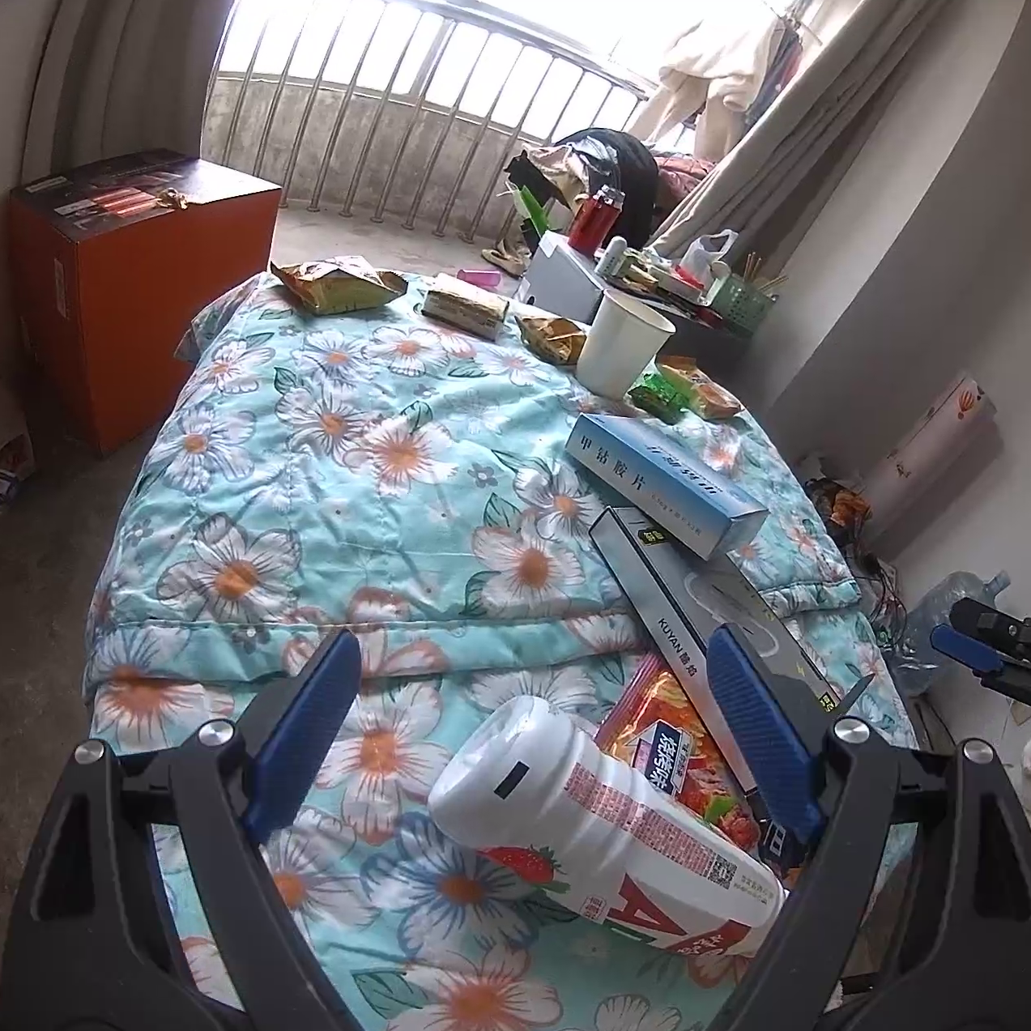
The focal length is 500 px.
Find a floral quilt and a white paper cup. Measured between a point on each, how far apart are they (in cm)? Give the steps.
Floral quilt: pixel (372, 471), depth ≈ 27.4 cm
White paper cup: pixel (624, 336), depth ≈ 40.2 cm
Gap across the image ≈ 20.9 cm
Depth gap = 40.2 - 27.4 = 12.8 cm
Straight-line distance = sqrt(gap across the image^2 + depth gap^2) = sqrt(20.9^2 + 12.8^2) = 24.5 cm
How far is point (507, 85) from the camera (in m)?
1.554
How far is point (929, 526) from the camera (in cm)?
136.4
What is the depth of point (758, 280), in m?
1.235
